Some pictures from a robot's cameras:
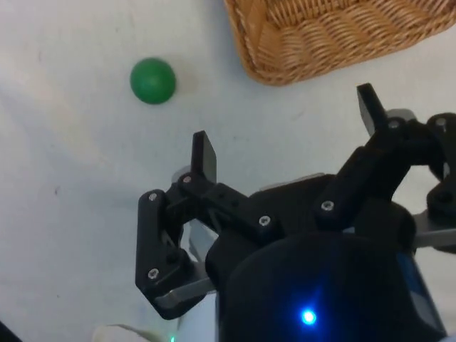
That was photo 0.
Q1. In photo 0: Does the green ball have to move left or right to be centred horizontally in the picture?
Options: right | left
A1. right

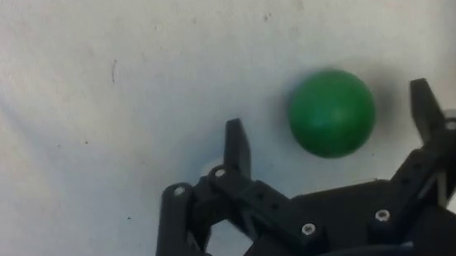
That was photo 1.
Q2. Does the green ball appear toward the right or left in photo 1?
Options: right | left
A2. right

